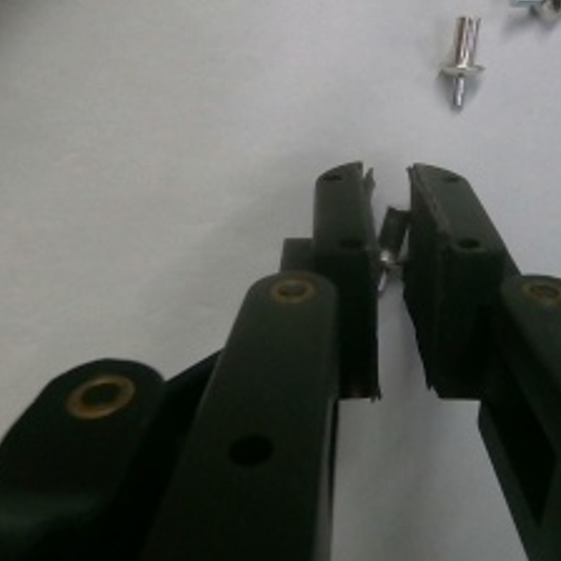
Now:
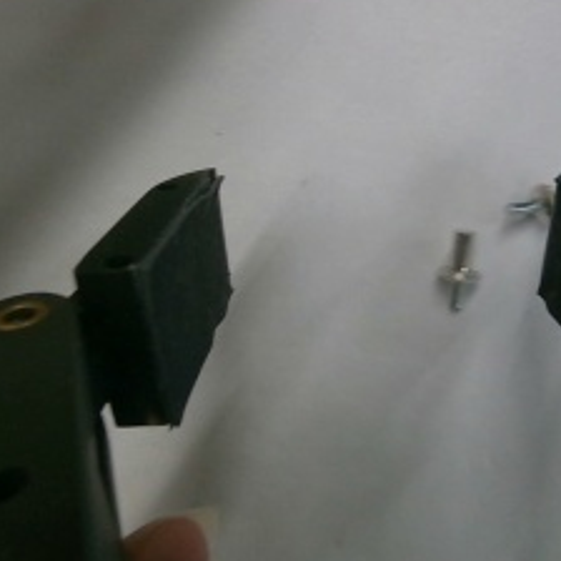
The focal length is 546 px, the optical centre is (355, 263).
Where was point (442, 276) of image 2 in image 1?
[443, 71]
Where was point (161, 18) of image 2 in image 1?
out of view
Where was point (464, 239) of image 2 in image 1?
[467, 26]
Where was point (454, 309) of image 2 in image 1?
[455, 106]
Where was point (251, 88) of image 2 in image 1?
out of view
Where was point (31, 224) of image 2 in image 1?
out of view
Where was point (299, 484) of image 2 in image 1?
hidden
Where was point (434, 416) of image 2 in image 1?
hidden
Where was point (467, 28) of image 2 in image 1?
out of view
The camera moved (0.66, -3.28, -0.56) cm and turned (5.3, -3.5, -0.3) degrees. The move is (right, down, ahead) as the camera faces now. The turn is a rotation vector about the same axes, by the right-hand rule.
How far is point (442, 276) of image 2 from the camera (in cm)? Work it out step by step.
In image 1: (443, 71)
Lens distortion: small
Without the rotation = (443, 71) rotated by (-5.3, 3.5, 0.3) degrees = (476, 125)
Shift in y = 125 − 276 = -151 px
Pixels from centre = 125 − 263 = -138 px
Depth = (focal length × move down − pixels from centre × move ahead) ÷ shift = (546 × (-3.28) − (-138) × (-0.56)) ÷ (-151) = (-1790.88 − 77.28) ÷ (-151) = -1868.16 ÷ (-151) = 12.4 cm
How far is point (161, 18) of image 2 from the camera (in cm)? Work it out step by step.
In image 1: out of view, so can't triangulate
Depth ≈ 13.4 cm
